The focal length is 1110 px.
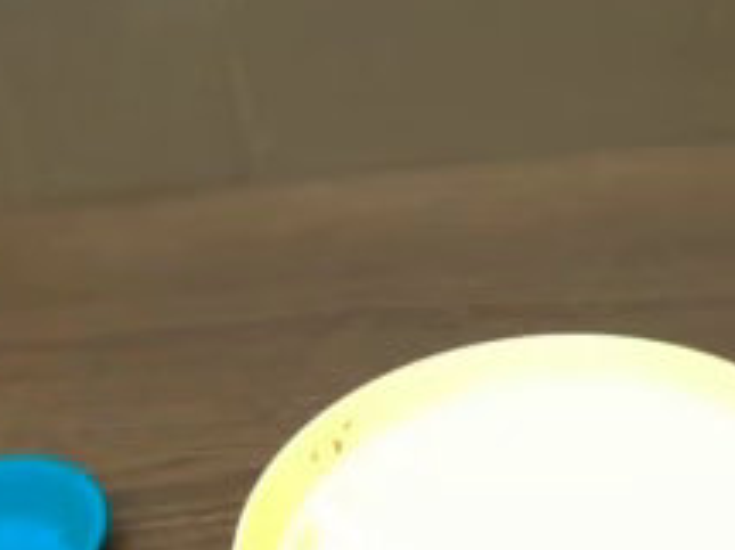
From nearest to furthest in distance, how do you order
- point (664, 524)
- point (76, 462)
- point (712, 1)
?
1. point (664, 524)
2. point (76, 462)
3. point (712, 1)

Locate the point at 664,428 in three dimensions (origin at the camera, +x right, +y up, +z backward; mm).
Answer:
(101, -52, -375)

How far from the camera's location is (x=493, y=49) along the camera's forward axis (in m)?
0.594

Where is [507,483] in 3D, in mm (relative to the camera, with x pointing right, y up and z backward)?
(47, -69, -372)

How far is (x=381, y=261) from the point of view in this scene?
54.1 cm

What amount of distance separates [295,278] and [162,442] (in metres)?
0.128

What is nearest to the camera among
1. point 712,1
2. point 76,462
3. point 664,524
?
point 664,524

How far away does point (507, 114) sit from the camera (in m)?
0.610

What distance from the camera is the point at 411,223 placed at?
0.569 meters

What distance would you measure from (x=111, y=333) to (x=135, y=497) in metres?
0.127

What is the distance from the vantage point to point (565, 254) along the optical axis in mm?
519

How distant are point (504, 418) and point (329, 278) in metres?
0.163

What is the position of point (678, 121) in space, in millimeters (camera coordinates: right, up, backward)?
(171, 84, -598)

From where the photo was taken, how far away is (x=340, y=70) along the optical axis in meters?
0.611

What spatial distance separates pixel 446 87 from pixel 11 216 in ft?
0.875

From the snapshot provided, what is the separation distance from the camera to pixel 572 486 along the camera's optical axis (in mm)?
366

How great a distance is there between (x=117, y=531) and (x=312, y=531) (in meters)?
0.081

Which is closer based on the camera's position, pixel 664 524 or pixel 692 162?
pixel 664 524

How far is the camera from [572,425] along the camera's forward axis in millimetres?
387

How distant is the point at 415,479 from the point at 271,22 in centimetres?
31.4

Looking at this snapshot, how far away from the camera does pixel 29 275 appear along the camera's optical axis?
0.586m

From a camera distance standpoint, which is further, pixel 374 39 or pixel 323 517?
pixel 374 39
